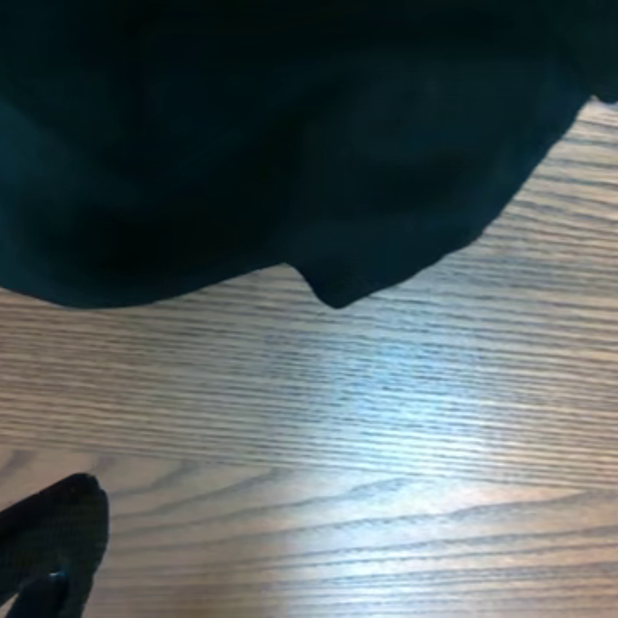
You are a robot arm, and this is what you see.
[request] Compute the x-y correction (gripper frame, no approach) needed to point the gripper at the black fabric @ (215, 138).
[reply] 0.042 m to the left and 0.048 m up in the end effector's frame.
